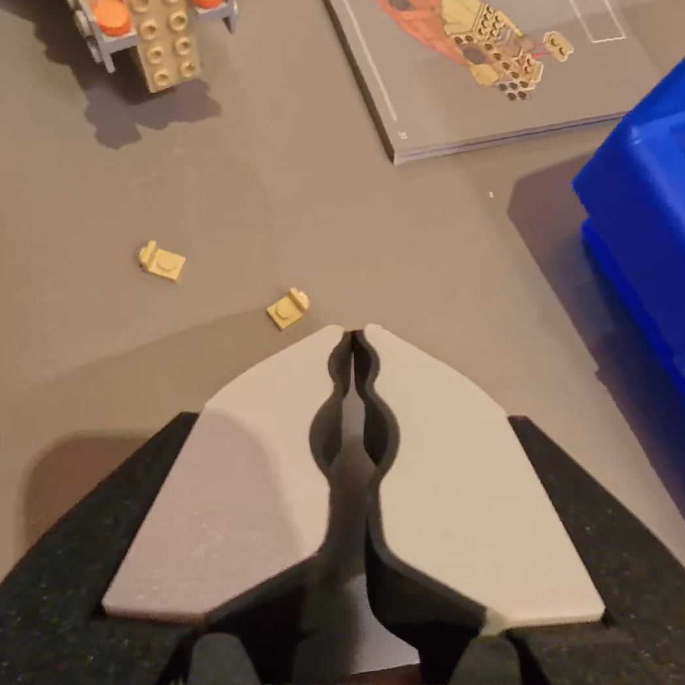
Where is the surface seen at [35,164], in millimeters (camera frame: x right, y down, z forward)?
(-92, -53, 164)

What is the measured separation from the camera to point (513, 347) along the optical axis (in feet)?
0.568

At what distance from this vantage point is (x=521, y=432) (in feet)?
0.298

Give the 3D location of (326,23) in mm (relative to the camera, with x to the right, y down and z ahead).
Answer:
(-5, -118, 203)

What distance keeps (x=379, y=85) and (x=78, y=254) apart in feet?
0.386

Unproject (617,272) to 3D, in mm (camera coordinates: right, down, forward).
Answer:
(93, -23, 177)

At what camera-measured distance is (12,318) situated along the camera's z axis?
0.148 metres

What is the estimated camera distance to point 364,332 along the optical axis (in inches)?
4.74

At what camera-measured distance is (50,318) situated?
5.91 inches

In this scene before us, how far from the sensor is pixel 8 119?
16.7 centimetres

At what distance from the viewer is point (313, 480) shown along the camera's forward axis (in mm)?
81

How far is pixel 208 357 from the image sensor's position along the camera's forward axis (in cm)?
15.4

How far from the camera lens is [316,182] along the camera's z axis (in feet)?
0.590
